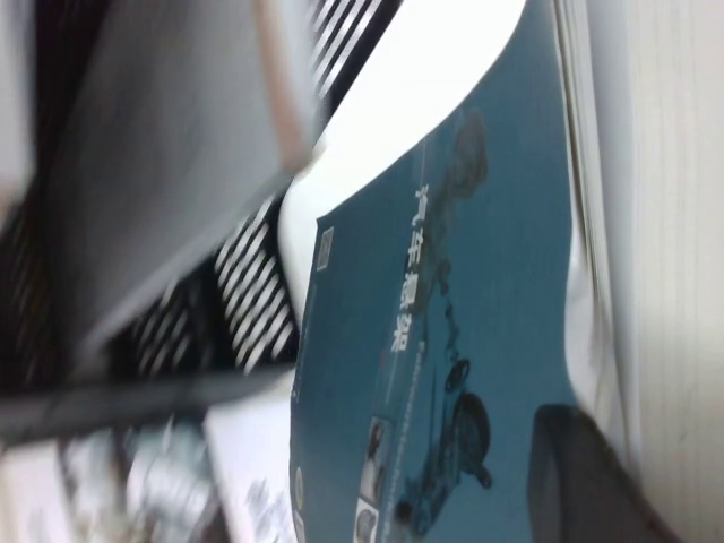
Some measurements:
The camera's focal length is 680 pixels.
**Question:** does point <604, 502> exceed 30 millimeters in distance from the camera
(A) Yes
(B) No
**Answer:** (A) Yes

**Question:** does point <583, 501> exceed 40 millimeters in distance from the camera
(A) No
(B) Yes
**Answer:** (B) Yes

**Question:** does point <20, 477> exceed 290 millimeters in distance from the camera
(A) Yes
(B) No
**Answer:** (A) Yes

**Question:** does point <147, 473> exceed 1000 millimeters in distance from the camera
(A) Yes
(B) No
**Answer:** (B) No

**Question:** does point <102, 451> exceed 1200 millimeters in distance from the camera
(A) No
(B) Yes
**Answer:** (A) No

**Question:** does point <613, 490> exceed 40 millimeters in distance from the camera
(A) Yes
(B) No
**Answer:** (A) Yes

